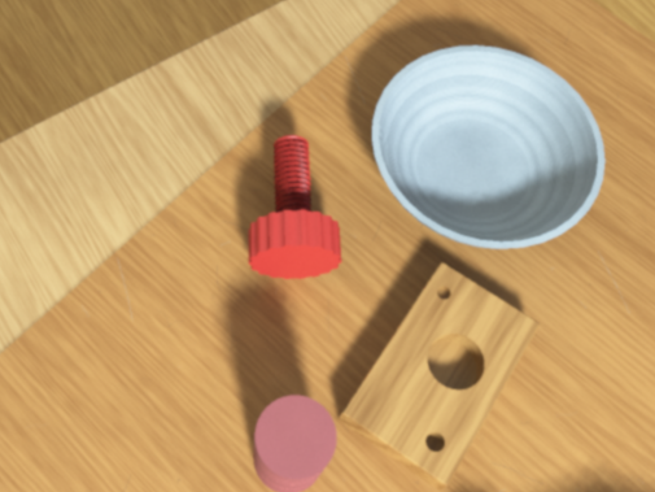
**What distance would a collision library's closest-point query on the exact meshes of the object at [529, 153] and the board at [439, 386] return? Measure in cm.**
roughly 1.0 centimetres

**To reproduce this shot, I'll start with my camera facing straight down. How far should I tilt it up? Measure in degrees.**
roughly 23°

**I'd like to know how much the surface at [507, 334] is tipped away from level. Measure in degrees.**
roughly 0°

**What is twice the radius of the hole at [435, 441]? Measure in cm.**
roughly 0.7 centimetres

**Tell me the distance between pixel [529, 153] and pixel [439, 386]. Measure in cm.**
roughly 12.4 centimetres

